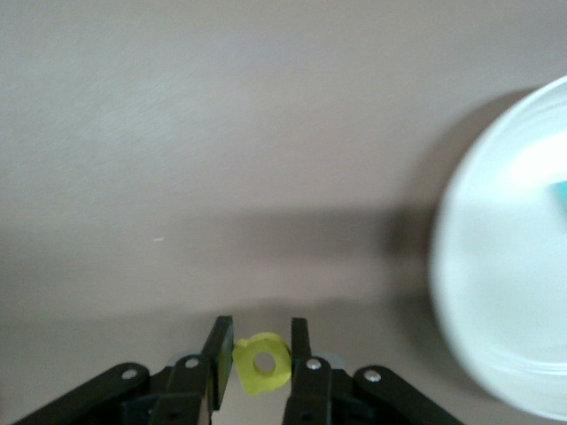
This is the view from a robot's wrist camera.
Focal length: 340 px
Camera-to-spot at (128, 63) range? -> Estimated at 186 mm.
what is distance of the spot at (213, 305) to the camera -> Roughly 205 mm.
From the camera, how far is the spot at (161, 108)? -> Approximately 190 mm.
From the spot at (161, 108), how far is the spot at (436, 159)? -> Just about 160 mm.
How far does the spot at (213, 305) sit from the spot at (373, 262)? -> 99 mm or so.
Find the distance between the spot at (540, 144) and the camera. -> It's about 195 mm away.
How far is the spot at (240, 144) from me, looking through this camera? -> Roughly 194 mm.
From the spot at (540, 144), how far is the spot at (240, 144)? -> That's roughly 172 mm.
